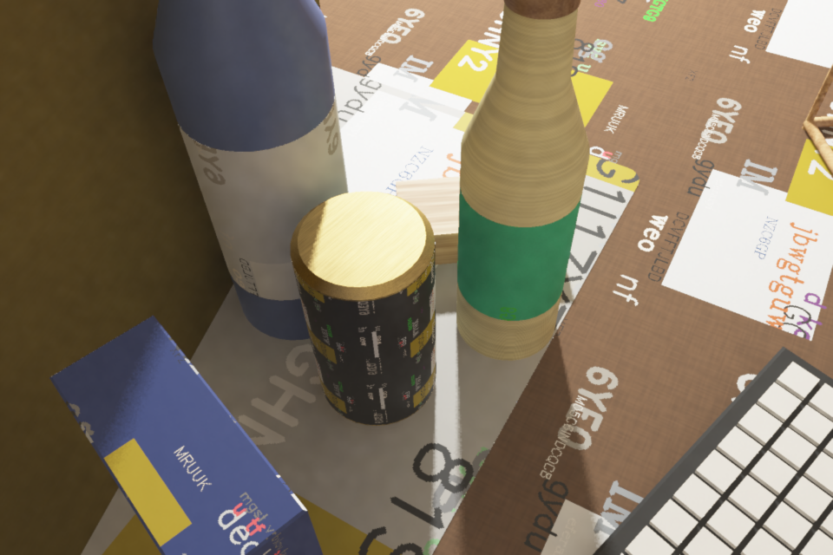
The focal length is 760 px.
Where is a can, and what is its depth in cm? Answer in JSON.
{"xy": [369, 303], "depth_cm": 32.7}
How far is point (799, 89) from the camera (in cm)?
59.2
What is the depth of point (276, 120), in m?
0.329
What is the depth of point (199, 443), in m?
0.218
